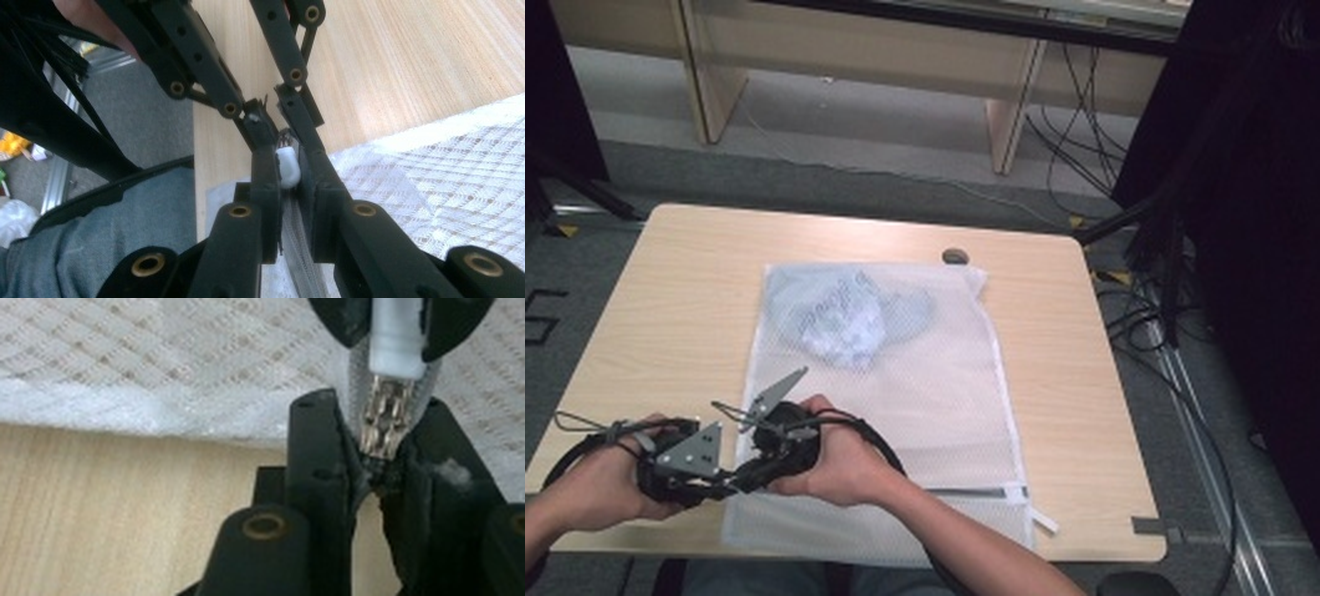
Comparing how far the metal zipper slider at x=386, y=418 and pixel x=150, y=535 are from the camera, the farther is pixel x=150, y=535.
The estimated distance from the metal zipper slider at x=386, y=418 to pixel x=251, y=387 is 6.2 centimeters.
Measured from the camera, pixel x=251, y=387 is 13.5 centimeters away.
